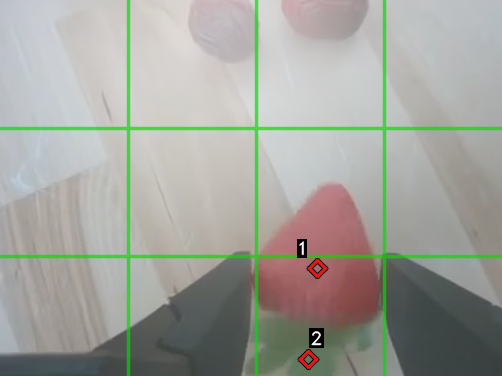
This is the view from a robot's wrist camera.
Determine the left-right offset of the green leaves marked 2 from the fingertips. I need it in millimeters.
left by 2 millimeters
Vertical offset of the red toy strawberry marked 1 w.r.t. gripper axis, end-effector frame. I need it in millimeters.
up by 4 millimeters
